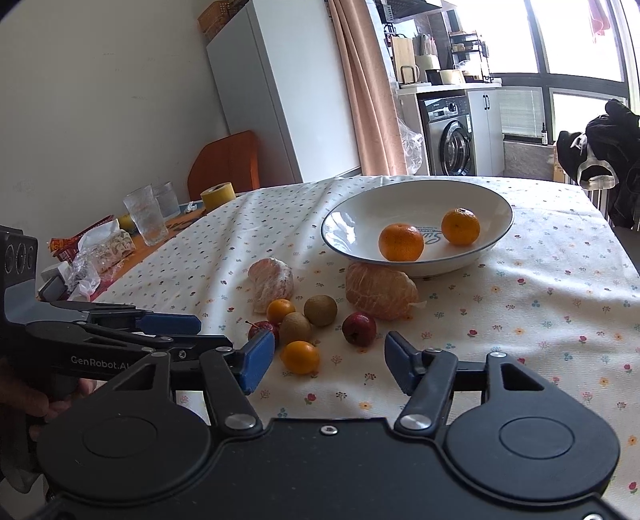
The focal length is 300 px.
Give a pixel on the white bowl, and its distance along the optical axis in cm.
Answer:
(359, 208), 37.7 cm

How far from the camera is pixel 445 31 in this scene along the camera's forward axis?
2.009 metres

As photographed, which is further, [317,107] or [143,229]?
[317,107]

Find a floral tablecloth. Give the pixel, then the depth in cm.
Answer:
[540, 288], 20.4 cm

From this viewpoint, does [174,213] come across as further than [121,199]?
No

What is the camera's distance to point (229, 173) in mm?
1255

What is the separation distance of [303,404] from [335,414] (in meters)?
0.024

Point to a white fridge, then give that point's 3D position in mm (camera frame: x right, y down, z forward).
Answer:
(276, 92), at (-197, -651, 988)

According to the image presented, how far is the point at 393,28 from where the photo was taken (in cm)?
133.8

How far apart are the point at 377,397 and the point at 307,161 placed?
1.102 metres

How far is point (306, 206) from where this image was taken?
52.4 centimetres

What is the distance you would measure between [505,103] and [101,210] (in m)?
3.150

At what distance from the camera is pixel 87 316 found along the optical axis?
0.527 ft

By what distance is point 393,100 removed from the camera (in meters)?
1.225

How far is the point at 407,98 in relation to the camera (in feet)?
4.756

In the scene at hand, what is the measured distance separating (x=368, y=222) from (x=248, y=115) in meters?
1.117

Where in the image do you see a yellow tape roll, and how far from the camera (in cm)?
(217, 195), 65.3 cm

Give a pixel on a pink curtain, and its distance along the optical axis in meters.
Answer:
(368, 87), 1.167 meters

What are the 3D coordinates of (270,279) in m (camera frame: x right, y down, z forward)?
(-0.059, 0.015, 0.298)

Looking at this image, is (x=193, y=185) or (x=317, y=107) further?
(x=193, y=185)

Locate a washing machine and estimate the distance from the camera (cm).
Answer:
(450, 138), 168.5 cm

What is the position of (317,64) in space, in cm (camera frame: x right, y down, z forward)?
(-4.6, -83.0, 104.2)

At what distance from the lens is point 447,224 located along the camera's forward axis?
0.282 m
